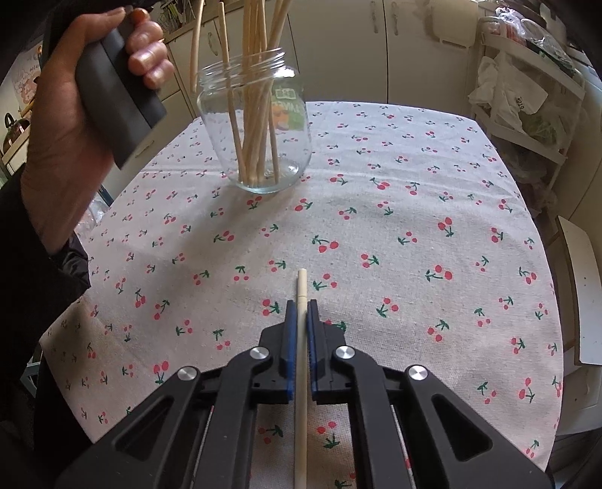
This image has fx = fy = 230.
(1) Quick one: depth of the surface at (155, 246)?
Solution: 18.6 cm, roughly.
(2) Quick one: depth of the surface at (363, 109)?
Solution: 27.7 cm, roughly.
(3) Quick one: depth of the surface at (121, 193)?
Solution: 26.4 cm, roughly.
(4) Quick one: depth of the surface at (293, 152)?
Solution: 17.8 cm, roughly.
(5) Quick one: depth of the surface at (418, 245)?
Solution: 14.4 cm, roughly.
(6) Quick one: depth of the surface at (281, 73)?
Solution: 12.4 cm, roughly.
